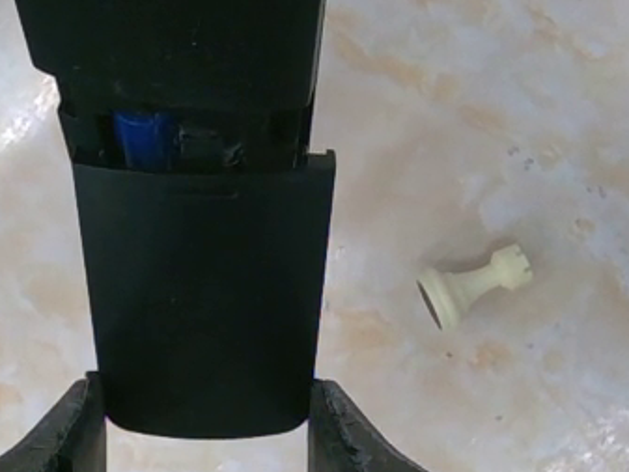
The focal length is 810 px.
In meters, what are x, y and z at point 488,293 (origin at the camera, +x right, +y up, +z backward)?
(0.064, -0.022, -0.312)

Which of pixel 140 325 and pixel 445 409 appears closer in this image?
pixel 140 325

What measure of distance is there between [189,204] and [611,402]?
0.235 metres

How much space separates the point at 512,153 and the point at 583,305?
6.1cm

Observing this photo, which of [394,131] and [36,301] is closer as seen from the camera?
[394,131]

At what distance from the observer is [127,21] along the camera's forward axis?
97 mm

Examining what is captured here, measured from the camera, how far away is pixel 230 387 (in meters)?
0.136

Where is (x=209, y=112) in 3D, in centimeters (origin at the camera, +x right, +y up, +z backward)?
(-1.5, 1.7, -11.1)

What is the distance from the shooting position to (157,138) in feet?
0.375

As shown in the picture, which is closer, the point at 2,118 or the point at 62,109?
the point at 62,109

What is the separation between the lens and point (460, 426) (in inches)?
12.36

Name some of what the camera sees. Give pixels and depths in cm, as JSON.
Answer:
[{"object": "cover", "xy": [196, 288], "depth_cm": 12.6}, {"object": "tabletop", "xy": [600, 56], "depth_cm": 30.5}, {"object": "battery", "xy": [153, 131], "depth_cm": 11.4}]

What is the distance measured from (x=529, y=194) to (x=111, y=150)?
220 mm

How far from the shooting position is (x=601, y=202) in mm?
305

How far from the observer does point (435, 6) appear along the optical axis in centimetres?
31.3

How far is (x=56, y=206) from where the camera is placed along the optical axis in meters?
0.339

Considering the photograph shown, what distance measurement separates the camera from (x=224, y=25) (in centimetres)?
9.6

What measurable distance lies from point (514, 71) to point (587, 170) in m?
0.045
